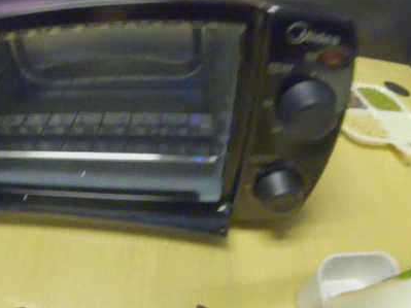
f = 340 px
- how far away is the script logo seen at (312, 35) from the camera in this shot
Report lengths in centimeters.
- 16.5cm
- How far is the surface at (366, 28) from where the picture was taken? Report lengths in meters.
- 0.626m
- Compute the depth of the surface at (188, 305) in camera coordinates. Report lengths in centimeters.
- 22.1cm
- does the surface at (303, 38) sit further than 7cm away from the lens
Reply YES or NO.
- YES
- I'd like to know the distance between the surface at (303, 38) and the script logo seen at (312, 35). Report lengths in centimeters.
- 0.6cm
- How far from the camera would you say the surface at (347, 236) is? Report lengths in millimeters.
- 283mm
